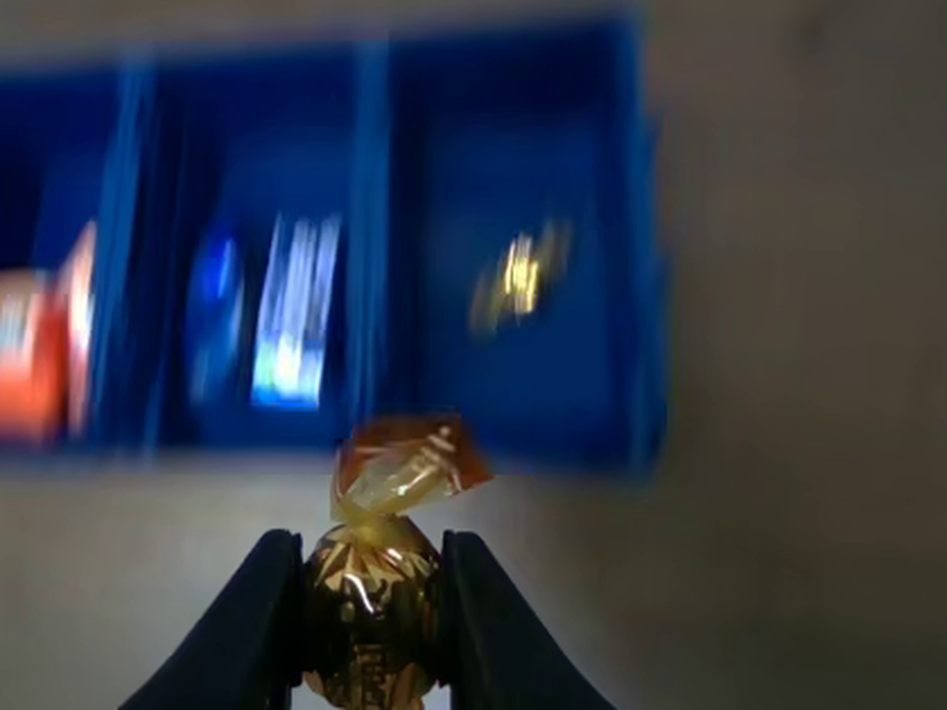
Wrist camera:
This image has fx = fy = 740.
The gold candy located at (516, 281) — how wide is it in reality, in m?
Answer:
Best guess: 0.025 meters.
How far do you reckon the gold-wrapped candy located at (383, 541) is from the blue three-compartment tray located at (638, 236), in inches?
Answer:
It's about 7.3 inches.
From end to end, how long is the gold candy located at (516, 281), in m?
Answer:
That's around 0.063 meters.
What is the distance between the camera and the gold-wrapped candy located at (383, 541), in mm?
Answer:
The depth is 90 millimeters.
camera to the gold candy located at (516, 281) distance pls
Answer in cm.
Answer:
Estimated at 32.8 centimeters.
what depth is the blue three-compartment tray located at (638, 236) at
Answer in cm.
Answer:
Depth: 24.6 centimeters.
